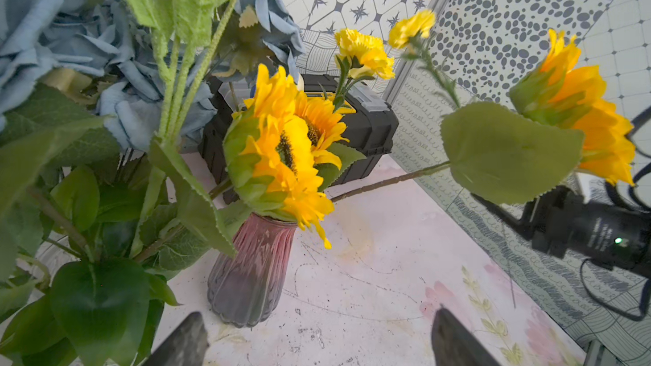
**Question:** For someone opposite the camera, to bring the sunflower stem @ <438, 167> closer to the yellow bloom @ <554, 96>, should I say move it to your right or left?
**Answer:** left

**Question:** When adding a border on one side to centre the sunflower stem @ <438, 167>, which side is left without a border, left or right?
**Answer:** left

